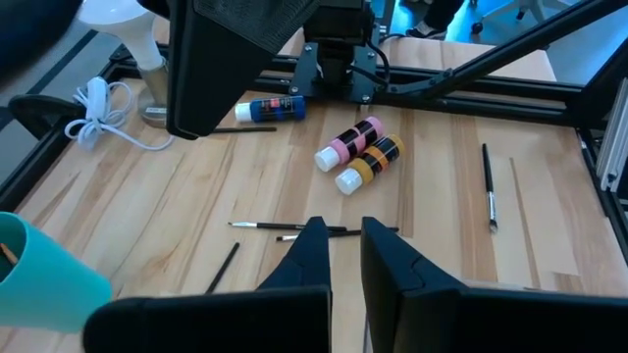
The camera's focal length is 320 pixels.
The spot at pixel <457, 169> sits 0.42 m from the camera.
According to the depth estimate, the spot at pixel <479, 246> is 0.36 m from the camera.
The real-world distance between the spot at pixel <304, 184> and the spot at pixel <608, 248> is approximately 0.36 m.
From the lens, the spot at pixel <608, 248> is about 0.36 m away.
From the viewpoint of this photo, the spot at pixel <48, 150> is 0.43 m away.
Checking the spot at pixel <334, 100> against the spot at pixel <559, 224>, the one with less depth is the spot at pixel <559, 224>.
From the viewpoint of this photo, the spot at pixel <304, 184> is 0.41 m away.
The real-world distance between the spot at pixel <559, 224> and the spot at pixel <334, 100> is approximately 0.33 m.
